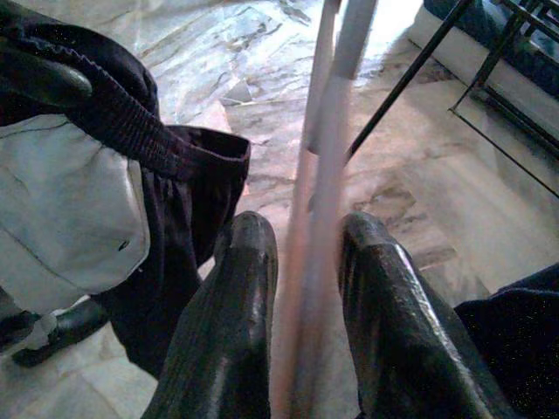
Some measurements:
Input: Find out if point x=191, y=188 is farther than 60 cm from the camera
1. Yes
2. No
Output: 2
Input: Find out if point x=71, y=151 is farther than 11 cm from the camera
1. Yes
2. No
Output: 1
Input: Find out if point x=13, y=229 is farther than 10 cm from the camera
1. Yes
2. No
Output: 1
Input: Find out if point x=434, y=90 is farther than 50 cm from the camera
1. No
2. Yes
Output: 2
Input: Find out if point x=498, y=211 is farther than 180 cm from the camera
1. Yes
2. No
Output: 2
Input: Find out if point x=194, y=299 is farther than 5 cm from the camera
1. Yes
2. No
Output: 1
